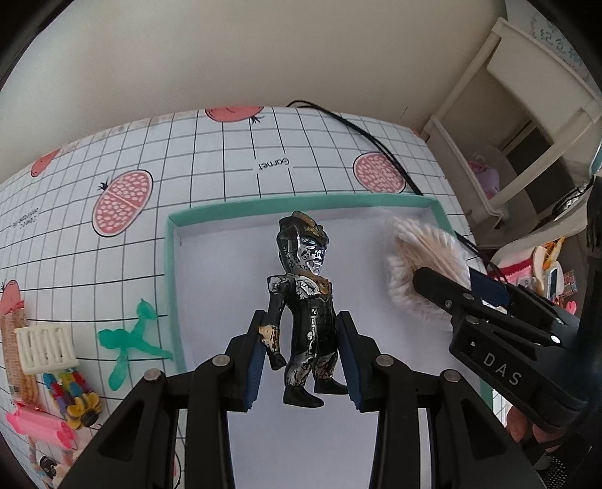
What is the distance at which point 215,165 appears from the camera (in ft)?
0.613

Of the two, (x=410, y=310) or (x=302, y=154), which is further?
(x=302, y=154)

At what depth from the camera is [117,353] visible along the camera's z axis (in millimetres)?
117

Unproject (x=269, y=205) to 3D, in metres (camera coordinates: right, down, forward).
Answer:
(-0.021, -0.036, 0.154)

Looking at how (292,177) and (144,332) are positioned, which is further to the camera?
(292,177)

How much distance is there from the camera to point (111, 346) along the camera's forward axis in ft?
0.382

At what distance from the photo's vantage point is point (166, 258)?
130mm

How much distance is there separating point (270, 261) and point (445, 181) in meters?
0.259

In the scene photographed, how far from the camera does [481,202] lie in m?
0.258

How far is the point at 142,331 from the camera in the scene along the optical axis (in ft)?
0.420

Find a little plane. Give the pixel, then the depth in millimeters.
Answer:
(129, 342), 122 millimeters

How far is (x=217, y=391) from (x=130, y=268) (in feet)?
0.443

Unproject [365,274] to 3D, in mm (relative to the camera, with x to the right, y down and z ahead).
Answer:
(50, 12, 172)

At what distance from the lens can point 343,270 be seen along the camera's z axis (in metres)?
0.171

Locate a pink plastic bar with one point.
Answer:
[41,427]

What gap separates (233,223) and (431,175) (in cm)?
25.0

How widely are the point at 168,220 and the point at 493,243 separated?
43.4 cm

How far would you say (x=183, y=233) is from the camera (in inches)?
5.90
